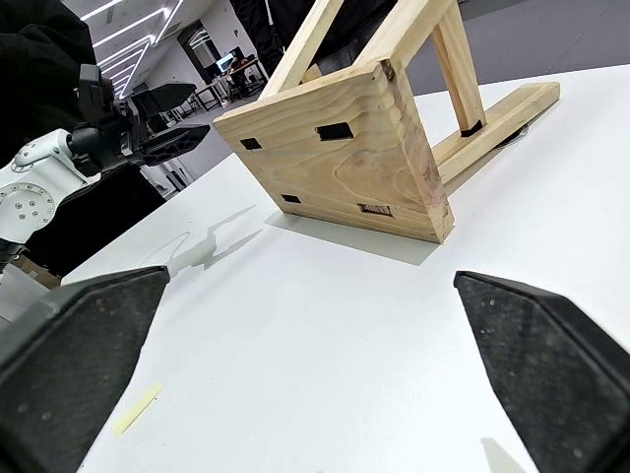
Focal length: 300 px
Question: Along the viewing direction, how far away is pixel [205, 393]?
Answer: 23.7 cm or so.

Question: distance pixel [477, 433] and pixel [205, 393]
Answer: Best guess: 19.0 cm.

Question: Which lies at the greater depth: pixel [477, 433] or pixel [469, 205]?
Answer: The farther one is pixel [469, 205].

